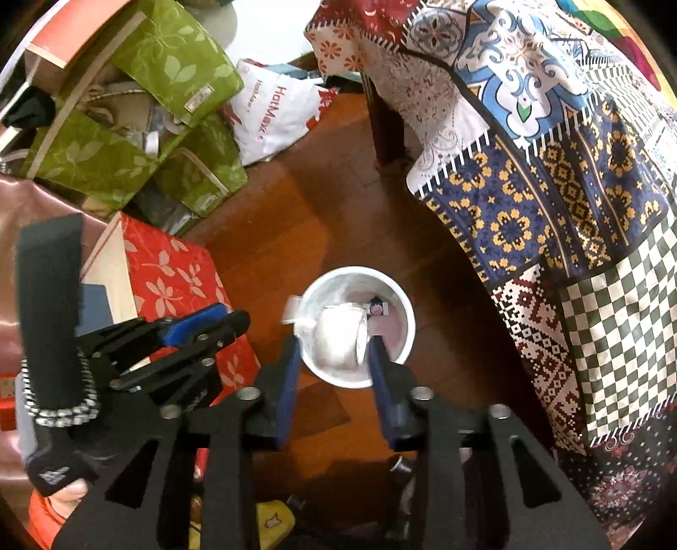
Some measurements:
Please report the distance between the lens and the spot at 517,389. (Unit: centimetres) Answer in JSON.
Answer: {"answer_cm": 45.2}
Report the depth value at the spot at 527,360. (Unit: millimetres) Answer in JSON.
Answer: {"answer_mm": 221}
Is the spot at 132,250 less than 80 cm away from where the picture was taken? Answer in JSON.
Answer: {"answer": true}
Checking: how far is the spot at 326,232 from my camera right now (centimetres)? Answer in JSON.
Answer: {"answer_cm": 63.3}
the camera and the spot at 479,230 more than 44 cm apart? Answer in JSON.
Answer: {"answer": false}
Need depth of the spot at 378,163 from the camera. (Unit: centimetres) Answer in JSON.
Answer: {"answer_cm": 63.0}
